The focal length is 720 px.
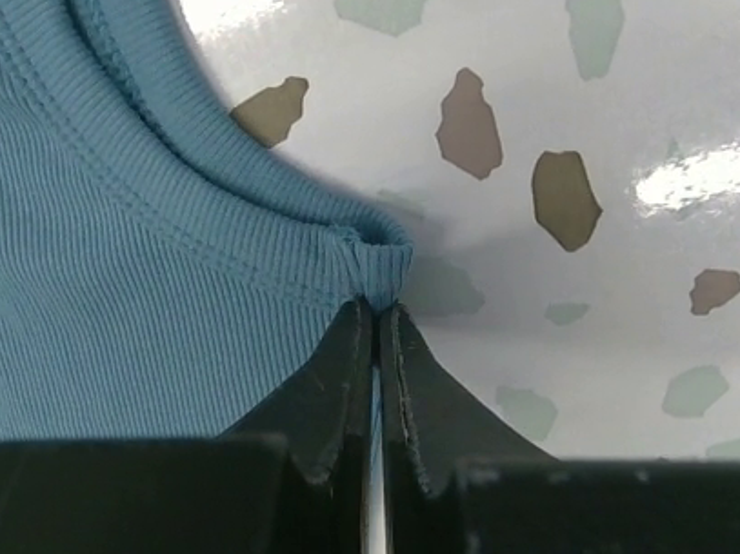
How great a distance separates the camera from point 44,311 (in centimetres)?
17.0

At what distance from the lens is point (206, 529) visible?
3.3 centimetres

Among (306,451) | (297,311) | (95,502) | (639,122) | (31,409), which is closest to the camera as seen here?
(95,502)

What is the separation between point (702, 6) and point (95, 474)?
0.397ft

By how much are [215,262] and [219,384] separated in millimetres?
32

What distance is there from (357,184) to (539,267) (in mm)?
40

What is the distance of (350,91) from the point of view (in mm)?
136

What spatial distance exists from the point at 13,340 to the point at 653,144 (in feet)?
0.502

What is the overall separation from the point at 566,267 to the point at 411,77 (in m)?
0.049

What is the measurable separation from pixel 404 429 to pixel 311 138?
76 millimetres

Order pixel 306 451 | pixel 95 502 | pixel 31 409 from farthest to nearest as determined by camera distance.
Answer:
pixel 31 409, pixel 306 451, pixel 95 502

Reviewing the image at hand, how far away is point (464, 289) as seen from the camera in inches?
5.87

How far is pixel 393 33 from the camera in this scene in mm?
130

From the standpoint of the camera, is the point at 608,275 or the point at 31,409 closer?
the point at 608,275

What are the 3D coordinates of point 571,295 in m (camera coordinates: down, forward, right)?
(0.004, 0.145, 0.041)

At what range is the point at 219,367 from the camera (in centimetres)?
16.7

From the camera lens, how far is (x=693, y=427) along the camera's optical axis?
5.96 inches

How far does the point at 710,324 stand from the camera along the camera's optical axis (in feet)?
0.462

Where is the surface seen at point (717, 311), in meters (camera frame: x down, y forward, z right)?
(0.007, 0.139, 0.068)

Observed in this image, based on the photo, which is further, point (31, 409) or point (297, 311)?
point (31, 409)

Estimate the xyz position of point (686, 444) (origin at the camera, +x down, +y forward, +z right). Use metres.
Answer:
(0.036, 0.153, 0.068)

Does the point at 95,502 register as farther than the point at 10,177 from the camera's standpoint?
No

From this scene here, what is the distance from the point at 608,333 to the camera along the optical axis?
14.6 cm
